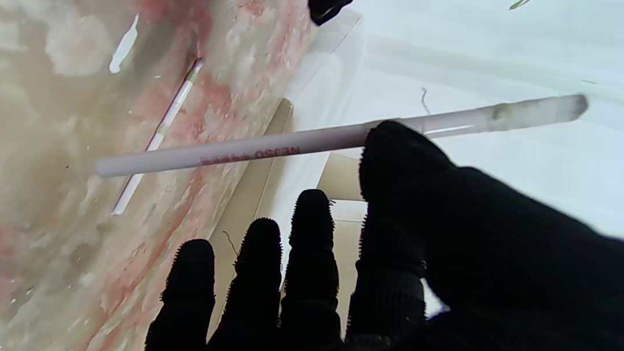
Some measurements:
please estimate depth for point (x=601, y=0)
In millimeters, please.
About 694 millimeters from the camera.
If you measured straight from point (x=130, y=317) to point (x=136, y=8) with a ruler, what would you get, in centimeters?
Approximately 36.1 centimeters.
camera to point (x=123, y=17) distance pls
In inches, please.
The camera is 8.4 inches from point (x=123, y=17).
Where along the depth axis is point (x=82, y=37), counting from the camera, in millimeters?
Somewhere near 194 millimeters.
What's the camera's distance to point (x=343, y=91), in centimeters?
The camera is 63.4 centimeters from point (x=343, y=91).
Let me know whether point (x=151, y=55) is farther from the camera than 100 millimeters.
Yes
